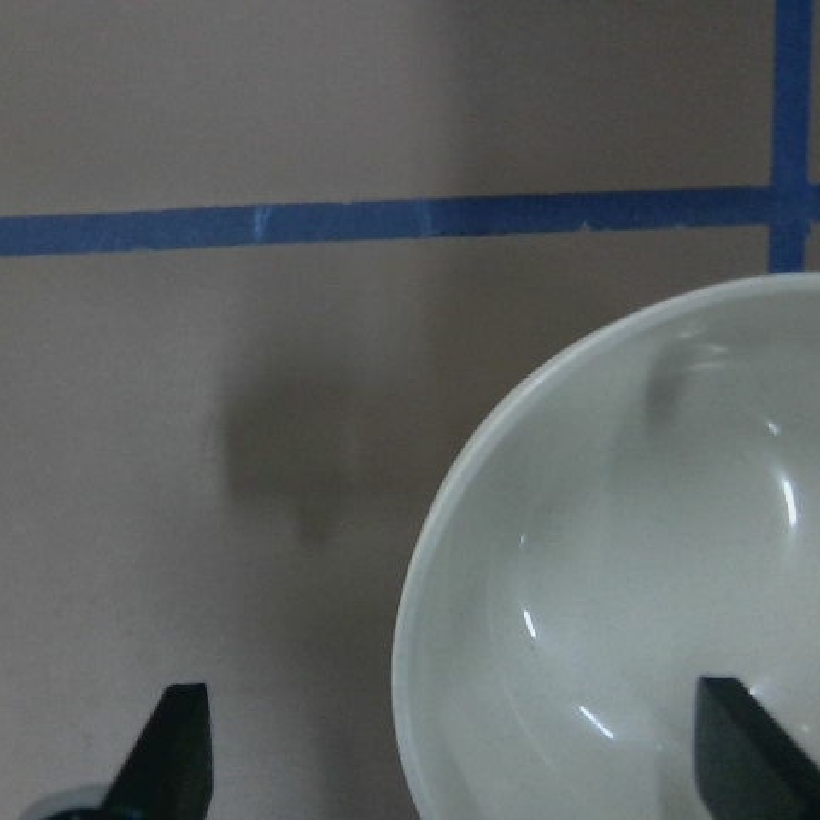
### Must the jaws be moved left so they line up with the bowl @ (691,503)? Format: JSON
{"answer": false}

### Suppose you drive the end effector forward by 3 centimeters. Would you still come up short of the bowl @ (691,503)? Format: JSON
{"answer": true}

